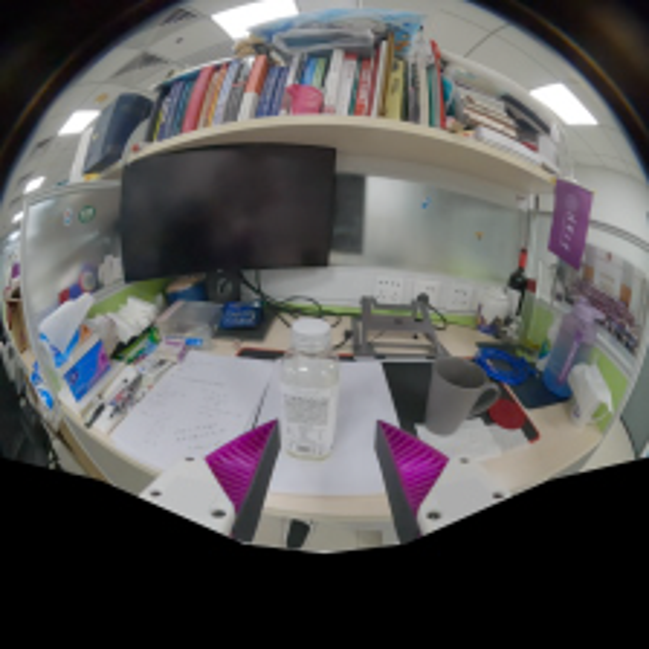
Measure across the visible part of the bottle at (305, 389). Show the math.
Physical span ≈ 5.4 cm
Edge pixels: (282, 389), (337, 389)
Apparent span = 337 - 282 = 55 px
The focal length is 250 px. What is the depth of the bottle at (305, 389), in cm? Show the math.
Distance = focal length · physical span / apparent span = 250 · 5.4 / 55 = 24.5 cm
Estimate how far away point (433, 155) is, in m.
0.461
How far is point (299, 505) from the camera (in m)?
0.230
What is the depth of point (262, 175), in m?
0.503
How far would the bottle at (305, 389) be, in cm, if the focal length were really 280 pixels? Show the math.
Distance = focal length · physical span / apparent span = 280 · 5.4 / 55 = 27.5 cm
